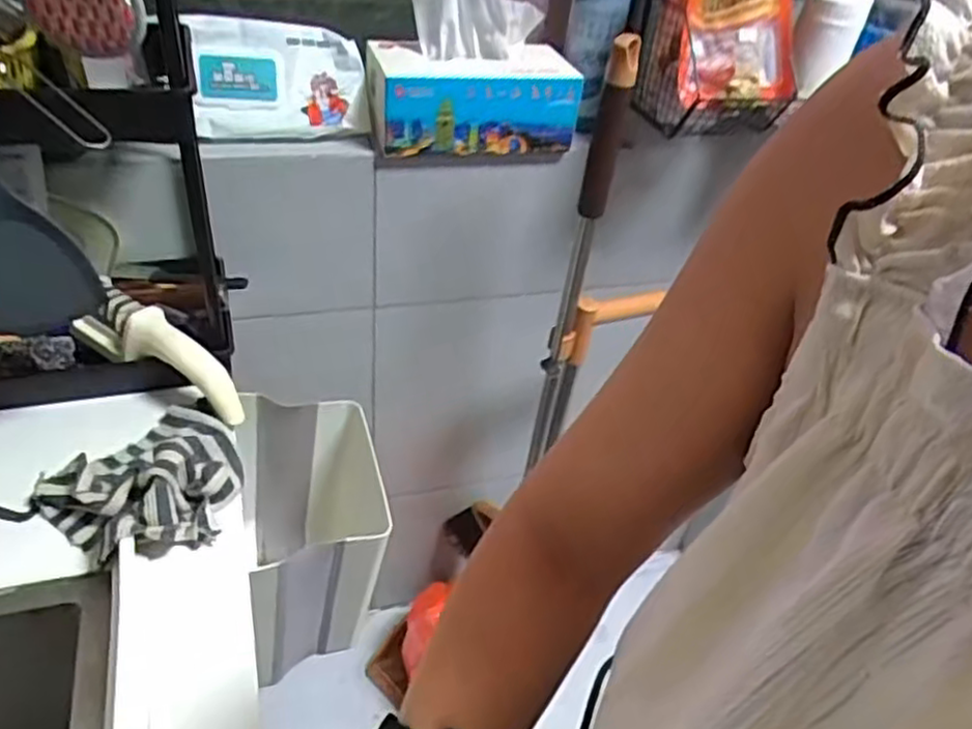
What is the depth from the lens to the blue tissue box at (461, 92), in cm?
89.6
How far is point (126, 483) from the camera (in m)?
0.614
